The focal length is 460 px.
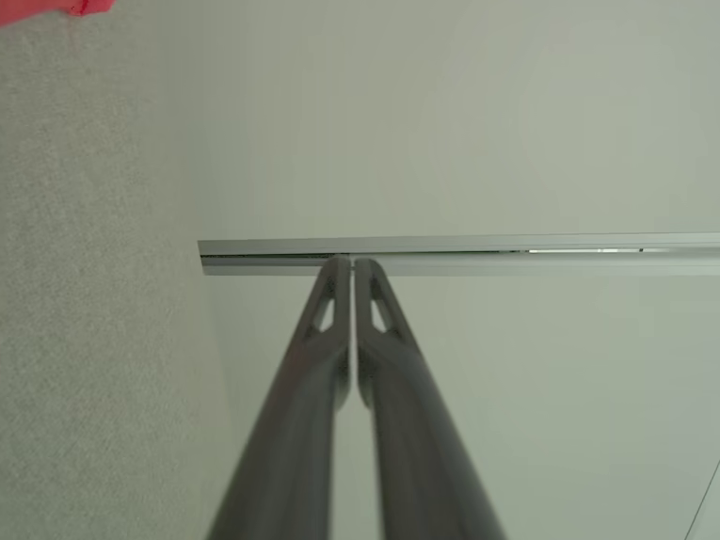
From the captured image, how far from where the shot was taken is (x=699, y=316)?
2.386 feet

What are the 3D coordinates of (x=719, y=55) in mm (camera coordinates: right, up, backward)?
(483, 288, -578)

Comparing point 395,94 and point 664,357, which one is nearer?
point 395,94

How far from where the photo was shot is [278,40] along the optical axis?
600 millimetres

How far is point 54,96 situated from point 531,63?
57.9cm

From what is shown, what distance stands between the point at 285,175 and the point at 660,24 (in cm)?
55.0

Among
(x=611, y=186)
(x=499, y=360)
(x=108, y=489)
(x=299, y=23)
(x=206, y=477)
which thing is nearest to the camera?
(x=108, y=489)

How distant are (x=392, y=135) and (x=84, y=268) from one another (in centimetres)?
50.1

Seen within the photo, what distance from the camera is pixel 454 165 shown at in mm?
669

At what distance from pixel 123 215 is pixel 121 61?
90 mm

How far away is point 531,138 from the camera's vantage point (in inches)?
25.42

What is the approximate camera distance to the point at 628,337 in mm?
751

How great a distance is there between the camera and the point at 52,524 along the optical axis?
8.17 inches

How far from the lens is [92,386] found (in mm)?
235

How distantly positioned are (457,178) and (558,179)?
149 millimetres

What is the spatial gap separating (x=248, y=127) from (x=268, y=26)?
13.9cm

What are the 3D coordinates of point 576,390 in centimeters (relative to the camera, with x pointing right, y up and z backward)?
(37.1, -20.7, -79.4)

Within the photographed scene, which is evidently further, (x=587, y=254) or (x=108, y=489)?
(x=587, y=254)

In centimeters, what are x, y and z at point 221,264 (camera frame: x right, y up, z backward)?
(-22.7, 0.9, -76.1)

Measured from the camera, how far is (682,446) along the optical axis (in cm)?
83.3

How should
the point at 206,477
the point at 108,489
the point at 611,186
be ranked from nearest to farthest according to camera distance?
the point at 108,489
the point at 206,477
the point at 611,186

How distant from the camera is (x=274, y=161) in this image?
2.216 feet

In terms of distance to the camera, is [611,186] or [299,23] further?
[611,186]
